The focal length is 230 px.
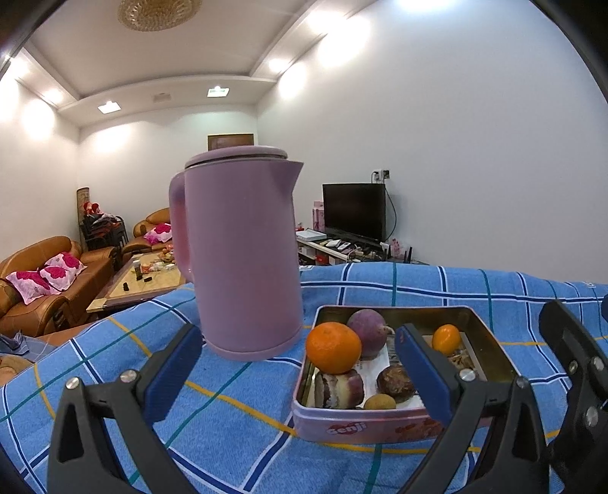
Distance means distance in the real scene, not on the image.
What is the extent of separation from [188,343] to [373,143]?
79.35 inches

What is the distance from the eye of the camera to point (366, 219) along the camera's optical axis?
5.858 ft

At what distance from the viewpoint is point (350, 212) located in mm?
1944

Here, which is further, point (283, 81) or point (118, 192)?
point (118, 192)

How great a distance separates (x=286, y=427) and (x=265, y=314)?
12.1 cm

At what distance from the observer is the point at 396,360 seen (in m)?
0.23

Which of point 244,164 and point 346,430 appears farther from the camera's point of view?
point 244,164

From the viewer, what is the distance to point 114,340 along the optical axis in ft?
0.70

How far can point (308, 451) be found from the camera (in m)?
0.14

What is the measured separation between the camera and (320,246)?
204.5 centimetres

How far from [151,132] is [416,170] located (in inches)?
165.28

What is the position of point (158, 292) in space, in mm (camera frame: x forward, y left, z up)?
(1204, 832, -192)

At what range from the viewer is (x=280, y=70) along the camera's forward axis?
2.68 metres

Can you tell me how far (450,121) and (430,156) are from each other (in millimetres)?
304

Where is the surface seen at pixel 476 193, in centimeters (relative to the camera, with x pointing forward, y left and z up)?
(103.9, -105.8, 39.3)

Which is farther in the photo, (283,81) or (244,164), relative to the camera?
(283,81)

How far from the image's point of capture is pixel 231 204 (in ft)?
0.68

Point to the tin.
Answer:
[384,426]

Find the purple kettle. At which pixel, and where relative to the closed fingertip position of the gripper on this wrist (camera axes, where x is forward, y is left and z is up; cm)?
(243, 258), offset (9.3, 5.3, 3.6)
